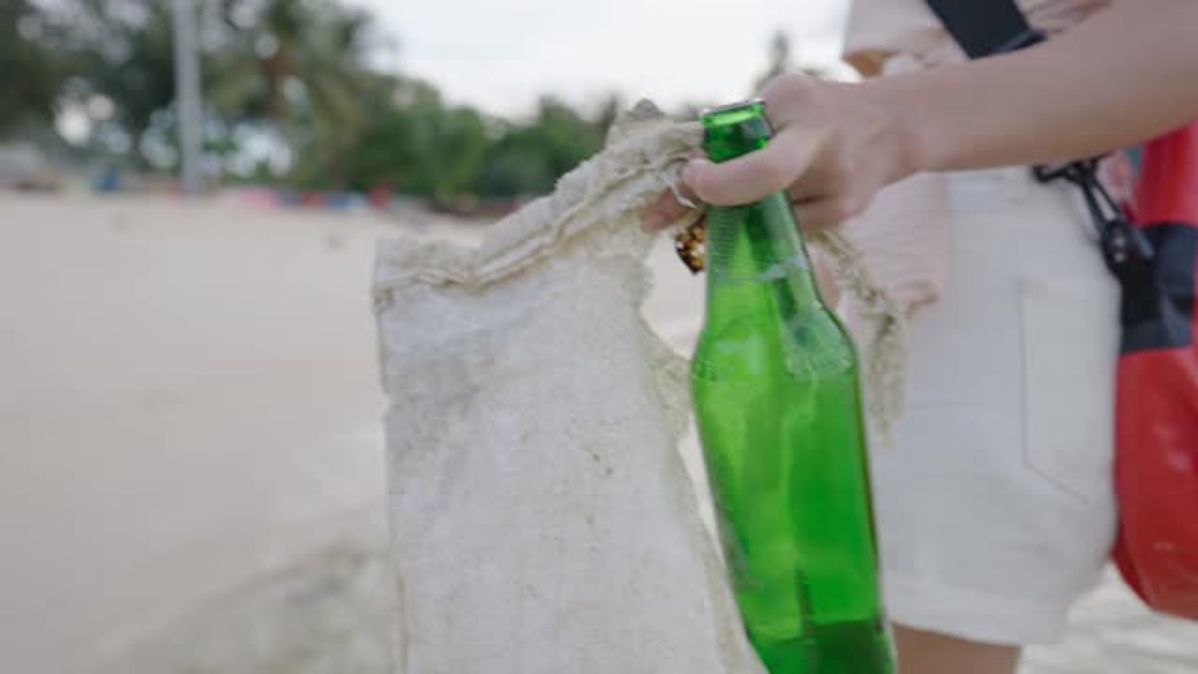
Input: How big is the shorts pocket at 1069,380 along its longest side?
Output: Maybe 13.5 cm.
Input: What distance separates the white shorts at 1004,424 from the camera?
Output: The camera is 89.4 cm from the white shorts at 1004,424.
